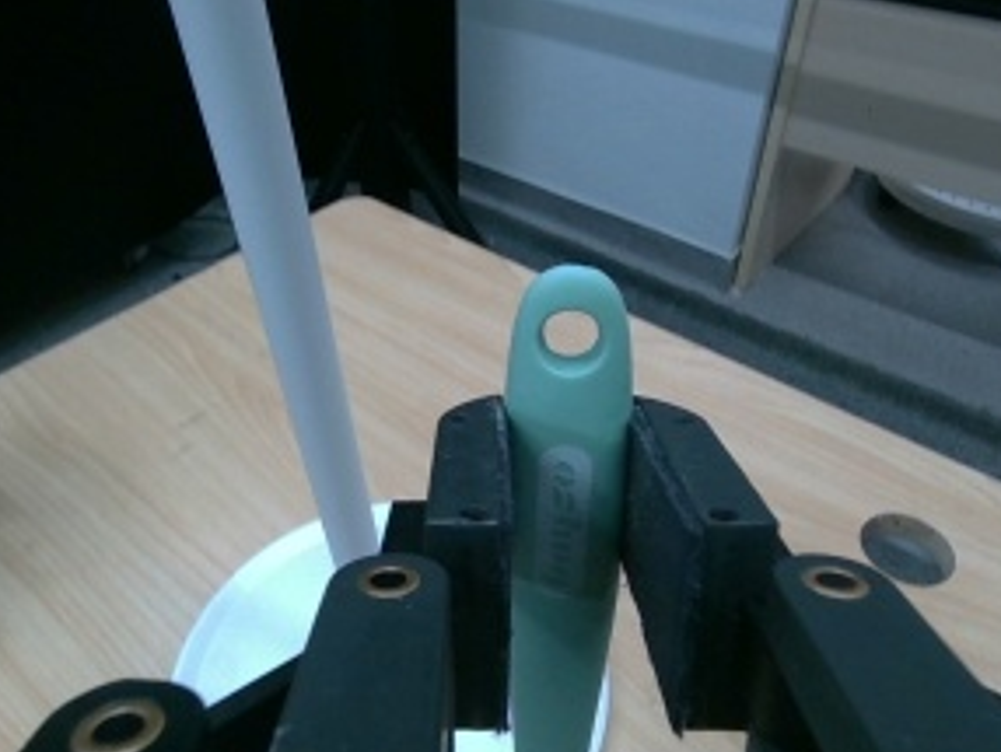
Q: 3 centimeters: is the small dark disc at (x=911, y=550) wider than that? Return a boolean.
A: True
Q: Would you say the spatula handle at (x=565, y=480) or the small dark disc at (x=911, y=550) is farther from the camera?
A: Looks like the small dark disc.
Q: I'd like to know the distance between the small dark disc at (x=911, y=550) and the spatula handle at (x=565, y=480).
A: The distance is about 0.395 meters.
